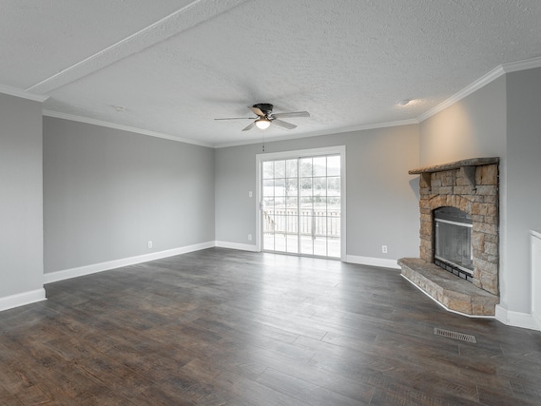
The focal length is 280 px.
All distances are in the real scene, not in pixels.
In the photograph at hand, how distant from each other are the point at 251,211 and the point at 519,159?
485 cm

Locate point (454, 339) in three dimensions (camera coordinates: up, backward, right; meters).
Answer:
(-1.25, -2.64, 1.67)

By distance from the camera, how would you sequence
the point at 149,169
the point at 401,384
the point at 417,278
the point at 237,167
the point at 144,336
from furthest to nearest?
the point at 237,167, the point at 149,169, the point at 417,278, the point at 144,336, the point at 401,384

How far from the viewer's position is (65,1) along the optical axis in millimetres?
1858

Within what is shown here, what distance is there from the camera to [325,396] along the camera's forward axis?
6.18 feet

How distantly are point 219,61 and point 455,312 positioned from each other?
3.65 metres

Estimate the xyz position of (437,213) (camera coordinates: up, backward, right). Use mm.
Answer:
(-159, -4425, 2550)

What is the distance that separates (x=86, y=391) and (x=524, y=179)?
13.8 ft

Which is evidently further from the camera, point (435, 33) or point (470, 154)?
point (470, 154)

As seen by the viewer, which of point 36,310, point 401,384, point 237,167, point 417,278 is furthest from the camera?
point 237,167

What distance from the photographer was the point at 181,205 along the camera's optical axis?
20.9ft

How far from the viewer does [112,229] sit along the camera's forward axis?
5.09 m

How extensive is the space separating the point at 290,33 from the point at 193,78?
1318 millimetres

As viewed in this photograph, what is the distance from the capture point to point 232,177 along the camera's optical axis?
276 inches

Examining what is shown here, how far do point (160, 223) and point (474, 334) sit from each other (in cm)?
537

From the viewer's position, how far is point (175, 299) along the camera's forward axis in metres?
3.64

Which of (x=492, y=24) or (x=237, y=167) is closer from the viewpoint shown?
(x=492, y=24)

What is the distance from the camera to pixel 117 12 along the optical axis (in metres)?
1.99

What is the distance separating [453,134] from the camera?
3.93m

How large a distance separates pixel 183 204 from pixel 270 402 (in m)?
5.18

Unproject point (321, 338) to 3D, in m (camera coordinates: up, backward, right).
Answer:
(-1.26, -2.67, 0.47)

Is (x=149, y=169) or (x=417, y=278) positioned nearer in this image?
(x=417, y=278)

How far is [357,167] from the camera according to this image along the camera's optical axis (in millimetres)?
5463
